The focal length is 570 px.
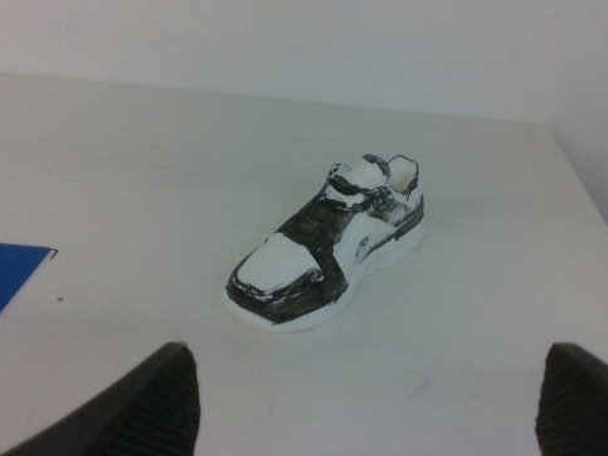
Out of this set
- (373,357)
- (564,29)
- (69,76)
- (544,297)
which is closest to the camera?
(373,357)

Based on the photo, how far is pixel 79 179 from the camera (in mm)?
474

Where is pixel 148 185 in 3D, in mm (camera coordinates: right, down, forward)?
(-124, -34, 472)

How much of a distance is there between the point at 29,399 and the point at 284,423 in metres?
0.126

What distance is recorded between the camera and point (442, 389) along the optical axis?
30.5cm

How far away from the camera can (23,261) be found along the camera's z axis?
1.264 feet

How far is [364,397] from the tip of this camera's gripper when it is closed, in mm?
192

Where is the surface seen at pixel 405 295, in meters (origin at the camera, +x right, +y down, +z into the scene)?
(0.066, 0.044, 0.370)

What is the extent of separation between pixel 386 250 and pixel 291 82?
0.307 m

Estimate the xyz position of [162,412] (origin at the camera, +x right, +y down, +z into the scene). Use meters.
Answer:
(-0.023, 0.030, 0.095)

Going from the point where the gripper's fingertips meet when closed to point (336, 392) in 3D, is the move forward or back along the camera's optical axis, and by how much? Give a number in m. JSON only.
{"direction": "forward", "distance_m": 0.184}

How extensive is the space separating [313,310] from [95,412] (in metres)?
0.254

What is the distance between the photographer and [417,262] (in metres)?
0.400

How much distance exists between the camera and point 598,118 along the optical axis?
0.610 meters

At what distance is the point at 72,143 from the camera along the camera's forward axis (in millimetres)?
527

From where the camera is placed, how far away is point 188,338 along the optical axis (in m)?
0.332

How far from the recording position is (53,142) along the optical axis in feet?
1.731

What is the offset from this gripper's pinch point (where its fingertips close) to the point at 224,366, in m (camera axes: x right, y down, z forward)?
(-0.057, 0.044, 0.198)

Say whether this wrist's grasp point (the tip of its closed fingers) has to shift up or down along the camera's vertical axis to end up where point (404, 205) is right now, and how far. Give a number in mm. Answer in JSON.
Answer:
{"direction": "up", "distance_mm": 46}

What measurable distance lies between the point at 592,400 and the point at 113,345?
0.920 feet

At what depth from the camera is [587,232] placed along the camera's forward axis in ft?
1.454

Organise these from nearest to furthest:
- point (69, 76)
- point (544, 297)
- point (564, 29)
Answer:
point (544, 297) < point (564, 29) < point (69, 76)

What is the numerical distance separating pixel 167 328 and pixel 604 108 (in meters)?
0.519

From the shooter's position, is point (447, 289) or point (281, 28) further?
point (281, 28)

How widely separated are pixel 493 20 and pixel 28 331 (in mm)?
497

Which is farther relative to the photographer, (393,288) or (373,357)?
(393,288)

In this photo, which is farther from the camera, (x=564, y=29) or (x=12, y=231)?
(x=564, y=29)
